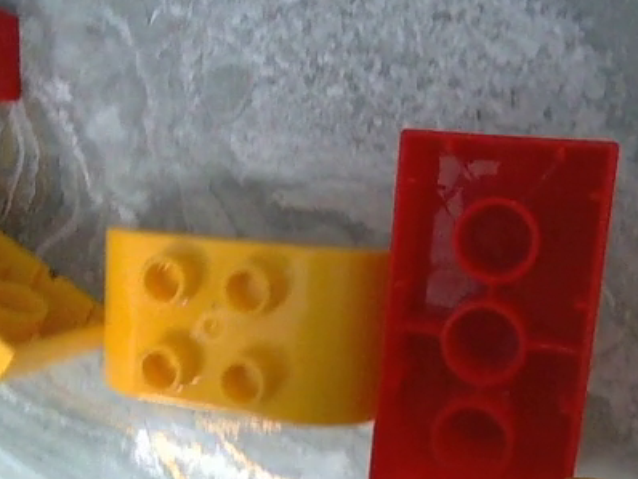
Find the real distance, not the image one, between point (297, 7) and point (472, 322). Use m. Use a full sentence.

Taking depth into account, point (297, 7) and point (472, 322) are 0.071 m apart.

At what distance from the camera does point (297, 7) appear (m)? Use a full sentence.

The camera is separated from point (297, 7) by 0.125 m.

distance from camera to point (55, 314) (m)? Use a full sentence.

Seen from the camera, point (55, 314) lies at a depth of 0.131 m.

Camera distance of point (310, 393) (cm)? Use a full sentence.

The camera is separated from point (310, 393) by 10.9 cm.

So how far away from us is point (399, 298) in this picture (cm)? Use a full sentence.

Measured from the camera, point (399, 298) is 10.0 cm away.

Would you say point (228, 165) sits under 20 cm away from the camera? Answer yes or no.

Yes.

